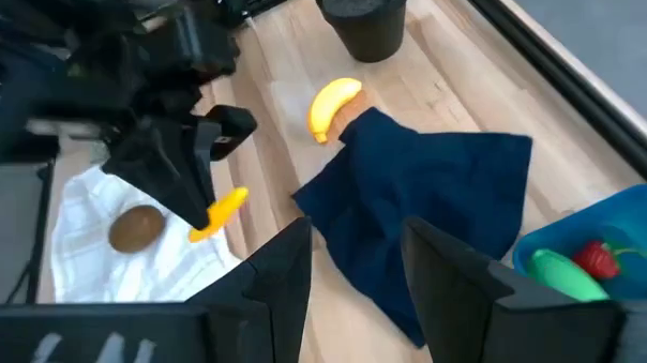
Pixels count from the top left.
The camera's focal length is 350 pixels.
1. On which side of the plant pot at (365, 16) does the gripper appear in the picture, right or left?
Left.
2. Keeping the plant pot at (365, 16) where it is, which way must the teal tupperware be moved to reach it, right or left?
Left.
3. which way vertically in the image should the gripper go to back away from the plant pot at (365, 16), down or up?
Down.
